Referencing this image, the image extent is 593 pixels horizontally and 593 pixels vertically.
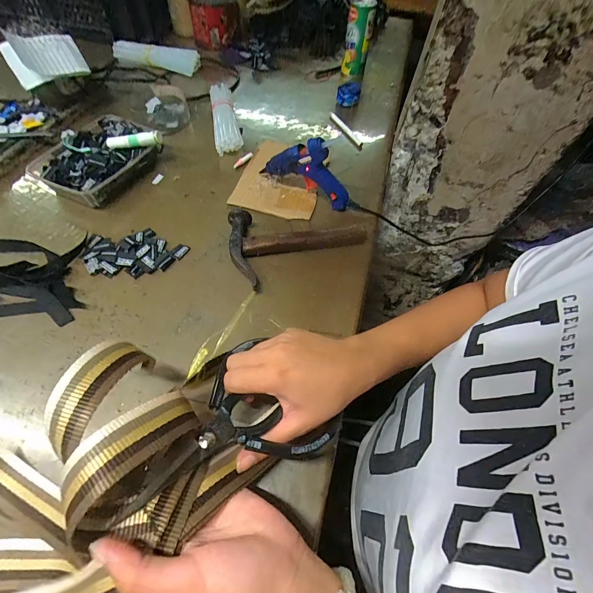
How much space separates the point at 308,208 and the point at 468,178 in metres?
0.244

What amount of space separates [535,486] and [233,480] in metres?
0.187

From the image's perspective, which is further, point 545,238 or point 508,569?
point 545,238

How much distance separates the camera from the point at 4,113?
54.9cm

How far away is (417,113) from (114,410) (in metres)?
0.548

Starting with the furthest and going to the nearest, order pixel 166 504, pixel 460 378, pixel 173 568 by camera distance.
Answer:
pixel 460 378
pixel 166 504
pixel 173 568

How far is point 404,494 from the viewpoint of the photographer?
236mm

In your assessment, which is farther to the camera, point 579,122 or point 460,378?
point 579,122

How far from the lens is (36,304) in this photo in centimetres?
37.2

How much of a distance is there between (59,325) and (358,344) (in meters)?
0.334

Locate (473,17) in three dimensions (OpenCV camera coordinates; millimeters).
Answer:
(187, -295, 338)

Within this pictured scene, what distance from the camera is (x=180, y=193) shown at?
0.495 m

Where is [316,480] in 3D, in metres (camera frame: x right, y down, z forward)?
(0.019, 0.170, 0.295)

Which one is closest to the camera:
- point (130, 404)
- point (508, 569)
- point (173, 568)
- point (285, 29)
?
point (508, 569)

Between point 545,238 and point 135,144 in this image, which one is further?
point 545,238

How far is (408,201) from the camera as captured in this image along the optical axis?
0.561 m

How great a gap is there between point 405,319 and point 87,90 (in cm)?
68.8

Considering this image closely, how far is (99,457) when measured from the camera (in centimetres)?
17.9

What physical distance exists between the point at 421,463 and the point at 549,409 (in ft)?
0.308

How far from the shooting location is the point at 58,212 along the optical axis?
46.6 cm

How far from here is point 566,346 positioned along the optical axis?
0.623 feet

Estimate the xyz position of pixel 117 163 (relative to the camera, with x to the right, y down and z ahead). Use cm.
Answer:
(-26.5, -19.6, 47.4)

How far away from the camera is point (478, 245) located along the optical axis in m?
0.585
